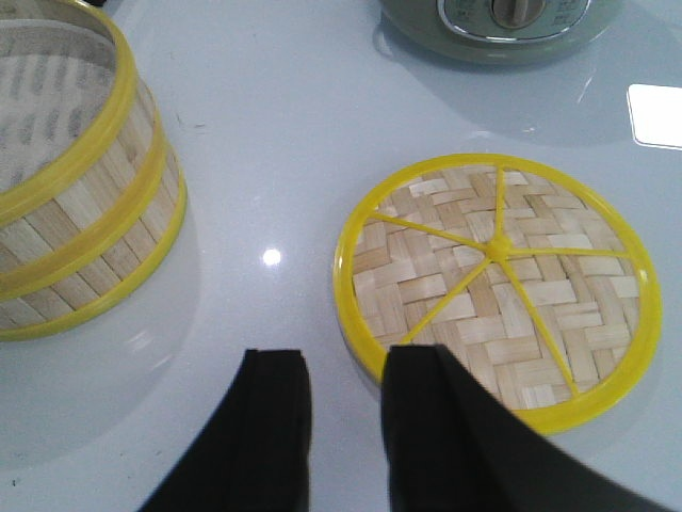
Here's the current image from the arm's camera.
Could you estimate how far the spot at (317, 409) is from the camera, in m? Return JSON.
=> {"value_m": 0.337}
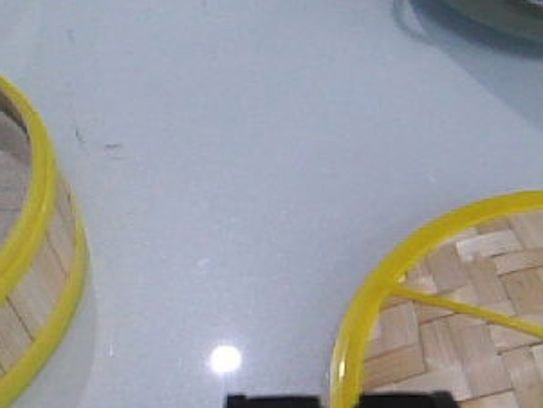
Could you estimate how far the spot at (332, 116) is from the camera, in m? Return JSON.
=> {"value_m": 0.504}
